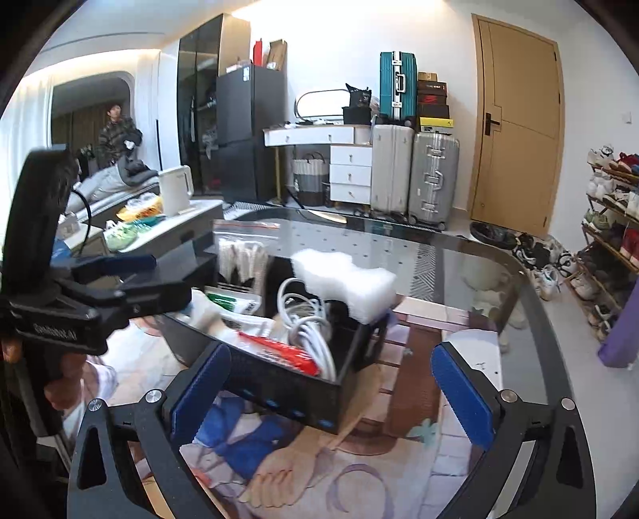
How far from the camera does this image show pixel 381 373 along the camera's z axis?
21.0 cm

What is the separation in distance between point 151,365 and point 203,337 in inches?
4.83

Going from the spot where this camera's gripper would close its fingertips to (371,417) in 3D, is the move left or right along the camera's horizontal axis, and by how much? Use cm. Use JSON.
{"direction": "right", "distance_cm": 3.1}

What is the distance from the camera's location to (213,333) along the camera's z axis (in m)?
0.174

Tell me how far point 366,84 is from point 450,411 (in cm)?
237.5

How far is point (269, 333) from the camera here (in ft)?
0.626

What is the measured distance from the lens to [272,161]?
2201mm

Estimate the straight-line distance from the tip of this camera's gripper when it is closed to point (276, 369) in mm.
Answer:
39

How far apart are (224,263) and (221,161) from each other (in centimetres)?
253.7

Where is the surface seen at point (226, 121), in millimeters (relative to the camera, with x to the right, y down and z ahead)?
(-1050, -1558, 1928)

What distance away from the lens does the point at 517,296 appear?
0.325 m

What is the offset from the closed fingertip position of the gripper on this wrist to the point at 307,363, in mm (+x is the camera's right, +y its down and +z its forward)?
(-16, 17, 16)

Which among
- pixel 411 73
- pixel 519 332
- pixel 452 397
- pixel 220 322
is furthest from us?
pixel 411 73

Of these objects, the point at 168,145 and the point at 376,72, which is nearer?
the point at 376,72

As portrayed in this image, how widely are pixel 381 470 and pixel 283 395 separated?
0.091 m

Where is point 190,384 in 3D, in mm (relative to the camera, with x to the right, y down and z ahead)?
(-49, 37, 69)

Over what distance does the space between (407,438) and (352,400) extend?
5.8 centimetres

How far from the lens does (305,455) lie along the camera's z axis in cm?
14.4

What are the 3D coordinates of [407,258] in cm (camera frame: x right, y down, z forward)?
(14.3, -3.5, 44.6)

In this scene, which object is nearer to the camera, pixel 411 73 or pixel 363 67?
pixel 411 73

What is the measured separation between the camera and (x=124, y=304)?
0.308 ft

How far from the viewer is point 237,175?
7.188 ft

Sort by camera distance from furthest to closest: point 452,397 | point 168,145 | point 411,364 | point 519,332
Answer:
point 168,145, point 519,332, point 411,364, point 452,397

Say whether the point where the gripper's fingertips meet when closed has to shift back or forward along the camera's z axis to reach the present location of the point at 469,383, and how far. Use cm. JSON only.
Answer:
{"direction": "back", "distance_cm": 5.9}

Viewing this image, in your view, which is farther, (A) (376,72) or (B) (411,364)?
(A) (376,72)

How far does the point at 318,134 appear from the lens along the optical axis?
5.727ft

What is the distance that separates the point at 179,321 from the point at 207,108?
2904 millimetres
